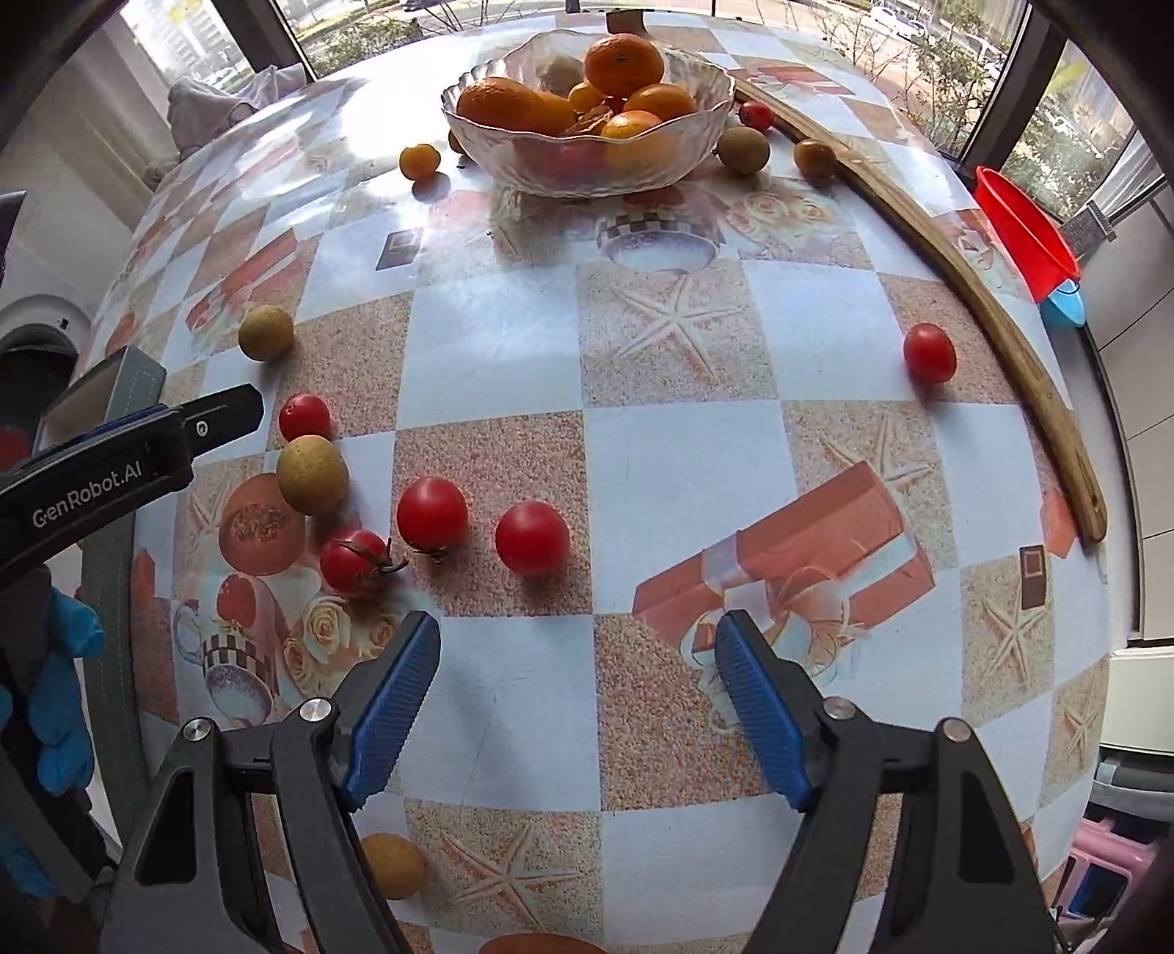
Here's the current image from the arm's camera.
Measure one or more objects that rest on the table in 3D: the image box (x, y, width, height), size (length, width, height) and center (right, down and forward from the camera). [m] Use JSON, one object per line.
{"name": "red cherry tomato", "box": [319, 529, 87, 68], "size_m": [0.022, 0.020, 0.020], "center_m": [-0.069, 0.027, 0.126]}
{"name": "red cherry tomato", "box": [395, 477, 73, 77], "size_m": [0.021, 0.020, 0.017], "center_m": [-0.044, 0.012, 0.129]}
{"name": "brown round fruit", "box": [276, 434, 73, 82], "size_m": [0.023, 0.023, 0.024], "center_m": [-0.090, 0.000, 0.133]}

